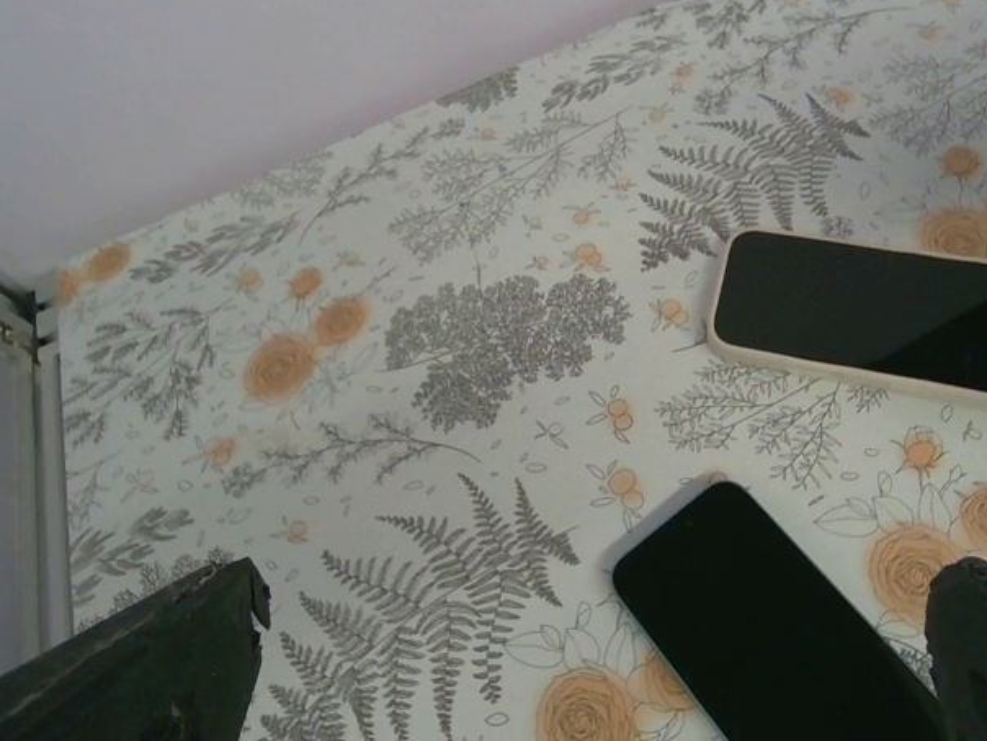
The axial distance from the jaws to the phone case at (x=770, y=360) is 23.2 cm.
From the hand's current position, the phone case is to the right.
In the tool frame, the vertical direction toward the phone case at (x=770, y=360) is down.
